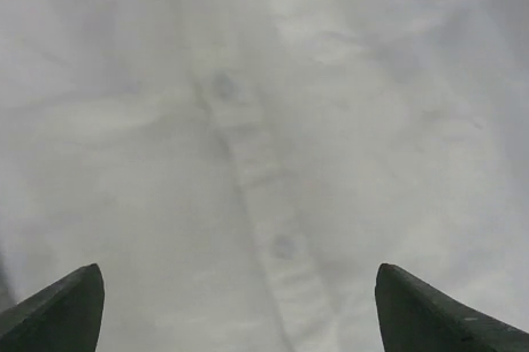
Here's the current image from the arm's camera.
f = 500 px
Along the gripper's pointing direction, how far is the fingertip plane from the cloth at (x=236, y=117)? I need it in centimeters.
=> Still 11.9 centimeters.
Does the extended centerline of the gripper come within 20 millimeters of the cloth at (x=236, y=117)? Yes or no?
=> No.
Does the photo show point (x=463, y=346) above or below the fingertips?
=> Point (x=463, y=346) appears below the fingertips in the photo.
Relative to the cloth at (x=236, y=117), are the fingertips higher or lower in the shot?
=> In the shot, the fingertips appear lower than the cloth at (x=236, y=117).
